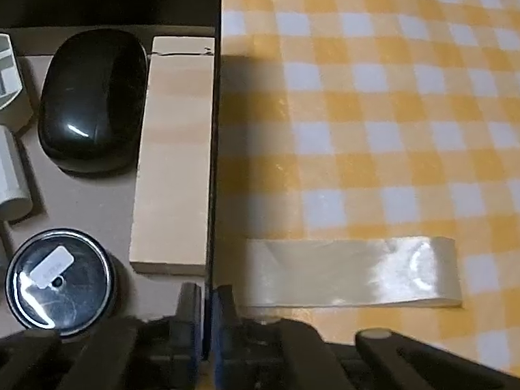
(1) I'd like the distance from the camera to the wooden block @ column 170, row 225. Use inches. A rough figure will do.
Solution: 9 inches
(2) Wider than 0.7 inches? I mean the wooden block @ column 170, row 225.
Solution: Yep
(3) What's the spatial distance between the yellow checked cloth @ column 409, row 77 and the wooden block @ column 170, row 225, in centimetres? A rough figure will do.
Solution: 17 centimetres
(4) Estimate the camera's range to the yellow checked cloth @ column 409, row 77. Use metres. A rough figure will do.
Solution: 0.28 metres
